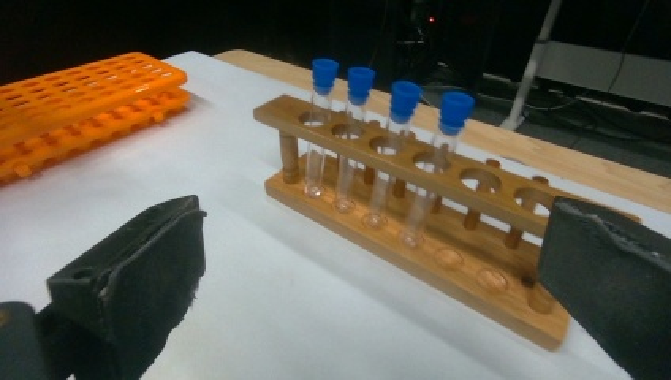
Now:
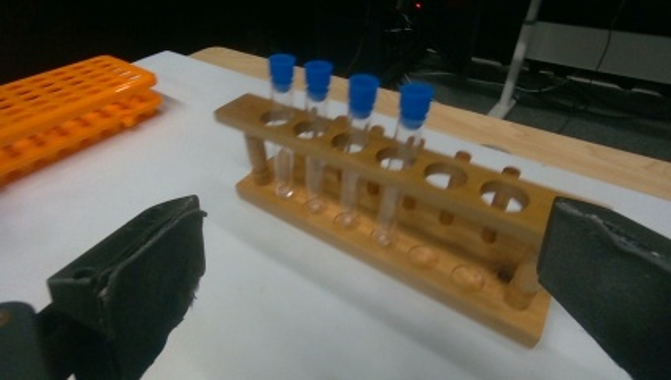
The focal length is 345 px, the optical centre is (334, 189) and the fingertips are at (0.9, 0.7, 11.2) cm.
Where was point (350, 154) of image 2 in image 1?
[386, 156]
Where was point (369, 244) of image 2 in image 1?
[396, 244]
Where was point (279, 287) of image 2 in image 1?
[307, 281]
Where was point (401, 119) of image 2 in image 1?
[439, 125]
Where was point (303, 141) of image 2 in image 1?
[340, 142]
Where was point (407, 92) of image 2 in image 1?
[449, 99]
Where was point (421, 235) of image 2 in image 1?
[447, 238]
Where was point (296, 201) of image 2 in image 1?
[324, 200]
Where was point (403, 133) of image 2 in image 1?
[440, 138]
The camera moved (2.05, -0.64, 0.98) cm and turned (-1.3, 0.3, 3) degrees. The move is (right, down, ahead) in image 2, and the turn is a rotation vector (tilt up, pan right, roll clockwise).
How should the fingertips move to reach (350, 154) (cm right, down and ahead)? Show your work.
Match in image 1: (386, 156)
Lens distortion: small
Corrected for the turn = (386, 156) rotated by (1.3, -0.3, -3) degrees = (382, 145)
Parallax in x = 382 - 350 = 32 px
Pixels from centre = 382 - 334 = 48 px
Depth = (focal length · move right - pixels from centre · move ahead) / parallax = (345 · 2.05 - 48 · 0.98) / 32 = (707.25 - 47.04) / 32 = 660.21 / 32 = 20.6 cm
Right of the camera = (x - centre x) · depth / focal length = (350 - 334) · 20.6 / 345 = 1.0 cm
Down from the camera = (y - centre y) · depth / focal length = (154 - 189) · 20.6 / 345 = -2.1 cm
Offset = (right, down, depth) - fingertips = (1.0, -2.1, 20.6) - (0.9, 0.7, 11.2) = (0.1, -2.8, 9.4) cm
Would the fingertips close on that exact spot? no
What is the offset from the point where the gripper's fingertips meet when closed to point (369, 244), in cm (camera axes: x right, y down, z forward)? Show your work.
Match in image 1: (396, 244)
Lens distortion: small
Corrected for the turn = (396, 244) rotated by (1.3, -0.3, -3) degrees = (397, 233)
Parallax in x = 397 - 369 = 28 px
Pixels from centre = 397 - 334 = 63 px
Depth = (focal length · move right - pixels from centre · move ahead) / parallax = (345 · 2.05 - 63 · 0.98) / 28 = (707.25 - 61.74) / 28 = 645.51 / 28 = 23.1 cm
Right of the camera = (x - centre x) · depth / focal length = (369 - 334) · 23.1 / 345 = 2.3 cm
Down from the camera = (y - centre y) · depth / focal length = (244 - 189) · 23.1 / 345 = 3.7 cm
Offset = (right, down, depth) - fingertips = (2.3, 3.7, 23.1) - (0.9, 0.7, 11.2) = (1.4, 3.0, 11.9) cm
Would the fingertips close on that exact spot? no
